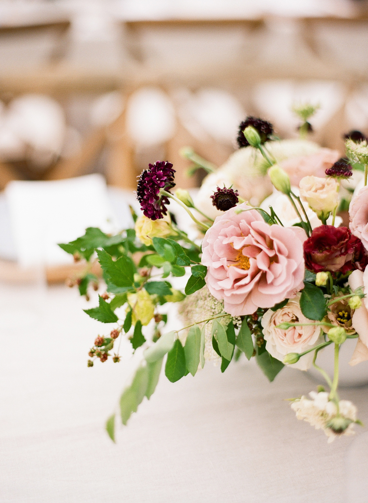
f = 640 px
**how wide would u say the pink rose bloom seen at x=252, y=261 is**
about 8.4 cm

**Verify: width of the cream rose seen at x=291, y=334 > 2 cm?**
yep

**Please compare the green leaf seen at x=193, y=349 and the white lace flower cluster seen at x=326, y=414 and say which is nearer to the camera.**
the white lace flower cluster

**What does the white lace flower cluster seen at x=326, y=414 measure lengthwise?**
about 4.5 cm

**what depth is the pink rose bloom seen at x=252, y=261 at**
about 49.2 cm

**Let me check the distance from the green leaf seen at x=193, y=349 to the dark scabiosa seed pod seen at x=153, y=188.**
about 13.6 cm

